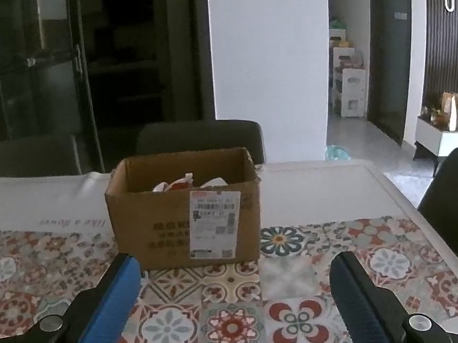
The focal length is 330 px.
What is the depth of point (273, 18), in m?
1.485
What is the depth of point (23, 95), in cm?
172.1
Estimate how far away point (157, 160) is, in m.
0.599
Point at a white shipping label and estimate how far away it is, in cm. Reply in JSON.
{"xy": [215, 210], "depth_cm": 48.9}
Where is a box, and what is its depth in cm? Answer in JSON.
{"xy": [156, 226], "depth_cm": 49.1}
